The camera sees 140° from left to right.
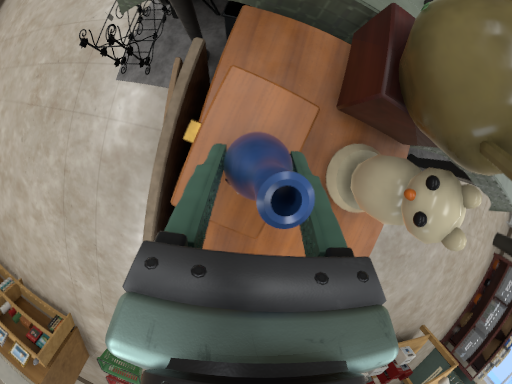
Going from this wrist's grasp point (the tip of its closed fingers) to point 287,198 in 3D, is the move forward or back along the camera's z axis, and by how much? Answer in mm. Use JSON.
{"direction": "back", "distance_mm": 92}

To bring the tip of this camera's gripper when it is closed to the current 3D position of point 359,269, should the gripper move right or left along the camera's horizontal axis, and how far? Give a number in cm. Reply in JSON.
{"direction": "right", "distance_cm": 3.3}

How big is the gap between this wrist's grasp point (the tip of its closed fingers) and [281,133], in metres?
0.064

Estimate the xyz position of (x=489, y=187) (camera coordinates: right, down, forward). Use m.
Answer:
(0.802, -0.015, 0.390)

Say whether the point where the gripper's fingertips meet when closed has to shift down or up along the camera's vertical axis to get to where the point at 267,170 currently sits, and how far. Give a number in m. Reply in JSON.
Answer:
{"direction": "down", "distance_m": 0.021}

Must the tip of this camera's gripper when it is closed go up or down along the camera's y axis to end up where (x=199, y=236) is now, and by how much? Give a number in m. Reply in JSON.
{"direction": "down", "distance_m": 0.048}

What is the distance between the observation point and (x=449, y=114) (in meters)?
0.111

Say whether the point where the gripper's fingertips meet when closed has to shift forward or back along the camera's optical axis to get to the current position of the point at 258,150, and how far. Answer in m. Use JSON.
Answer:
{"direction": "back", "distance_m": 0.058}

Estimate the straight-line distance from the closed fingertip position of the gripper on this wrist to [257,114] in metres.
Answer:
0.066

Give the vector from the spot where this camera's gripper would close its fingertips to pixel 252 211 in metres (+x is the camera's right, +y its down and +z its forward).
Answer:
(-0.005, 0.050, 0.065)

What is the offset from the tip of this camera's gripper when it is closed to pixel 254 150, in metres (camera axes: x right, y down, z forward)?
(-0.002, 0.007, -0.057)

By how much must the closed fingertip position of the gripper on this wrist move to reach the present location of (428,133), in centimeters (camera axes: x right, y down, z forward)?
(18.6, -3.5, 0.0)

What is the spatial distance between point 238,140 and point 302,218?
0.294 feet

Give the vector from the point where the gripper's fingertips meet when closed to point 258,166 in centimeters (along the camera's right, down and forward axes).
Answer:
(0.0, 1.7, -7.5)

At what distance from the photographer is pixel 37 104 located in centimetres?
77.2

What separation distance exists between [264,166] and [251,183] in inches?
0.50

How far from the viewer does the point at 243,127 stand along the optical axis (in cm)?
20.9

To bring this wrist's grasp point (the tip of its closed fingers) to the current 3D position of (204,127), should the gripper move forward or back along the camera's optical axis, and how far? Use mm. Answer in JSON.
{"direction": "forward", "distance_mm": 40}

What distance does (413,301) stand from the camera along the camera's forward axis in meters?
1.409
